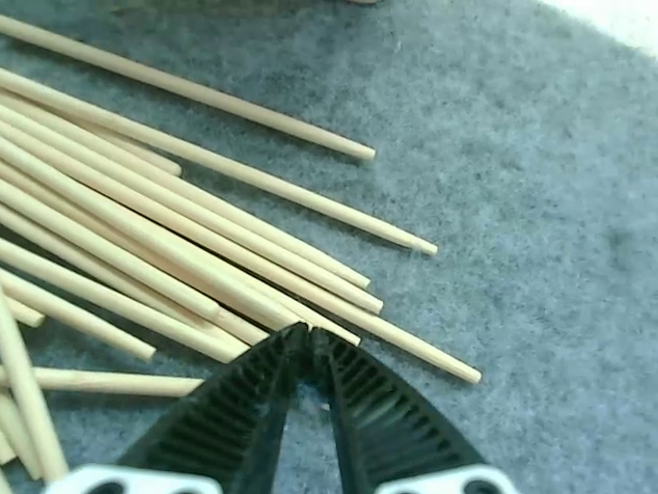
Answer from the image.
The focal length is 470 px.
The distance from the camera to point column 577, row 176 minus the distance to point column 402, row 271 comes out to three centimetres.
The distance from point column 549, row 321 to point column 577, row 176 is seven centimetres.
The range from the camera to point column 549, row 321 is seventeen centimetres.
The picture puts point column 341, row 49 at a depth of nineteen centimetres.
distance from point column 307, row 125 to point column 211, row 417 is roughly eleven centimetres
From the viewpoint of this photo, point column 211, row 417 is nine centimetres away.
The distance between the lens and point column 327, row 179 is seventeen centimetres.
